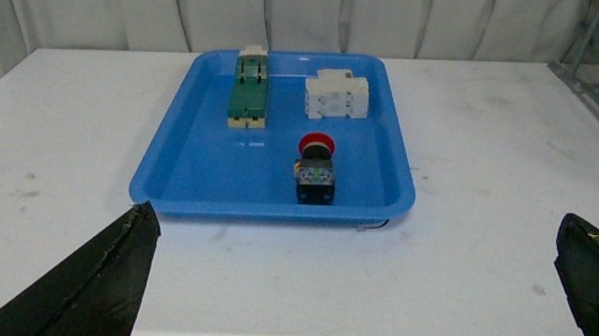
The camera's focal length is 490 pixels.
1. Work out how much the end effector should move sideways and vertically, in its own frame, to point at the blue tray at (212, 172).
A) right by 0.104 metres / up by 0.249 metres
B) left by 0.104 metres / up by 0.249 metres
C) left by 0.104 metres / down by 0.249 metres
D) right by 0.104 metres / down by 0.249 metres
C) left by 0.104 metres / down by 0.249 metres
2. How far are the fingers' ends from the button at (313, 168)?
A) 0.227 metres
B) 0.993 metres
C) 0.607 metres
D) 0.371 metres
D) 0.371 metres
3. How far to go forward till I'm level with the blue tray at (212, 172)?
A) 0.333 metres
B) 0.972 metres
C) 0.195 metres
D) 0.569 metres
A) 0.333 metres
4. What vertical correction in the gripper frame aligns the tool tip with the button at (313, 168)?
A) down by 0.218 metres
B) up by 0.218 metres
A) down by 0.218 metres
